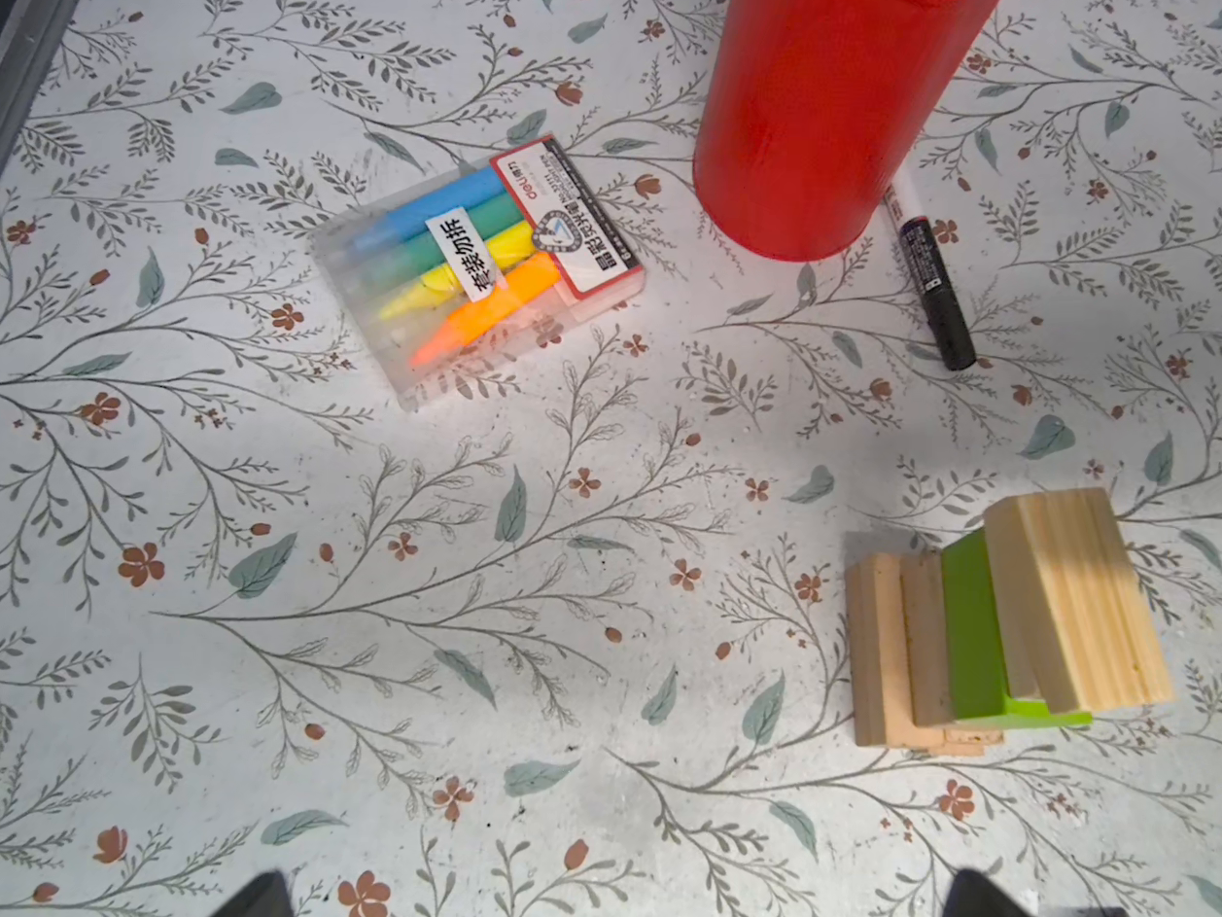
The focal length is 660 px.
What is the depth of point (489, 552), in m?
0.30
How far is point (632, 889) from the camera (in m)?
0.26
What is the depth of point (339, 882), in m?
0.26
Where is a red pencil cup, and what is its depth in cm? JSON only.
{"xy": [852, 31], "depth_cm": 25.5}
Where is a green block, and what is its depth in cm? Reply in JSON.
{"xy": [975, 643], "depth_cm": 22.5}
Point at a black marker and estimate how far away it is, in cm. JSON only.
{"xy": [923, 262], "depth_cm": 35.2}
